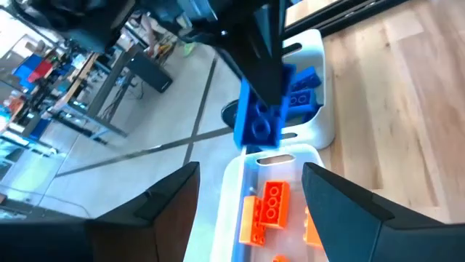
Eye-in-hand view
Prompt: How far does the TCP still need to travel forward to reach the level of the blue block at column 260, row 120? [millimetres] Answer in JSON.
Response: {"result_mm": 59}

